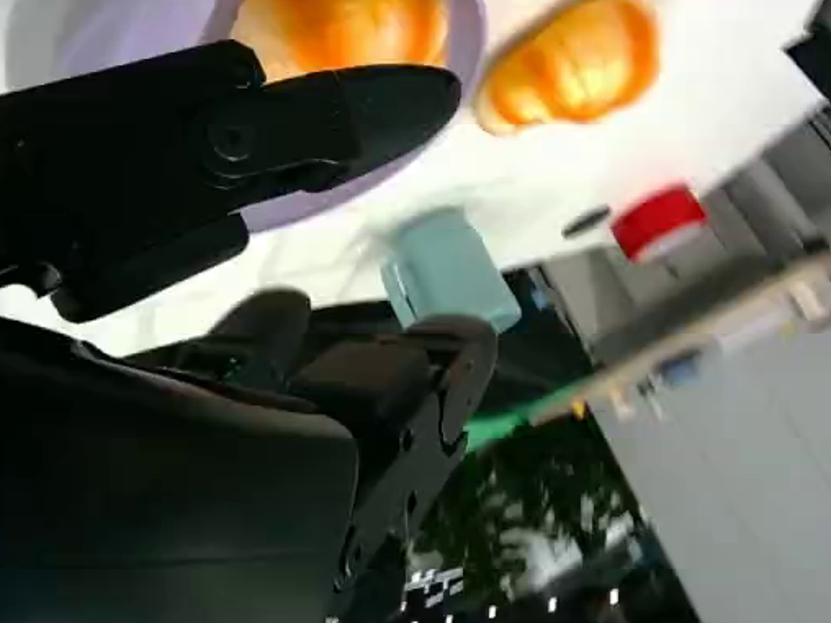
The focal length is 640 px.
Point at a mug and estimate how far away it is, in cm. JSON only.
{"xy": [439, 272], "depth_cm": 47.9}
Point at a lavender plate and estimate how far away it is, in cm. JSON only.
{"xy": [180, 4], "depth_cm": 22.9}
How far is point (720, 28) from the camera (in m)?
0.420
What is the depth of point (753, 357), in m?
2.127
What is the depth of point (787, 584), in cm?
213.6
